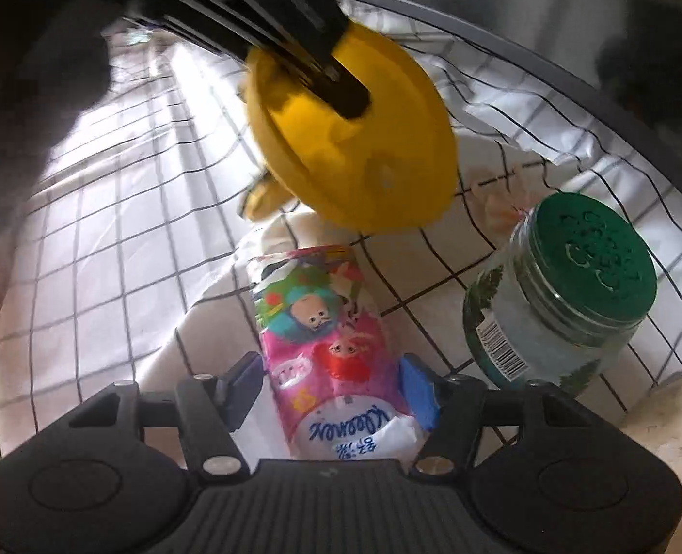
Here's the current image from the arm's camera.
In camera coordinates, point (219, 302) has a depth of 181 millimeters.
Point (286, 373) sits 125 millimeters from the camera.
Straight-line distance, point (81, 227) to point (280, 437): 225 millimeters.
The depth of point (280, 437) is 154 millimeters.
The distance separating point (286, 373) and point (219, 302) is roughly 74 millimeters.
Of the pair point (81, 227) and point (364, 49), the one farther out is point (81, 227).
Point (492, 173) lies at a distance from point (364, 49) of about 142 millimeters.
The depth of point (236, 239) is 223 millimeters.
